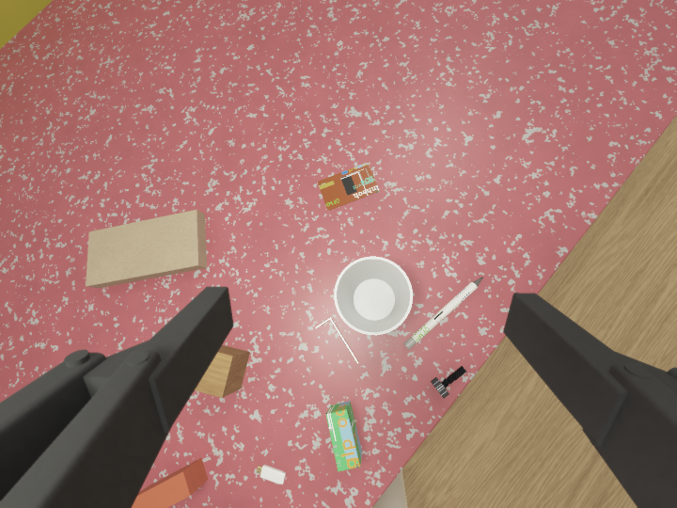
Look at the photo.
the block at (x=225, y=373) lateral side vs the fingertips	left
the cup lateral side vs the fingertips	right
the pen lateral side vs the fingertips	right
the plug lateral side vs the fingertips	left
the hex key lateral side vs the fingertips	left
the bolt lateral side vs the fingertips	right
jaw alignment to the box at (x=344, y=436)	left 0.8 cm; down 26.3 cm
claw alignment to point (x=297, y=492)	left 6.7 cm; down 35.7 cm
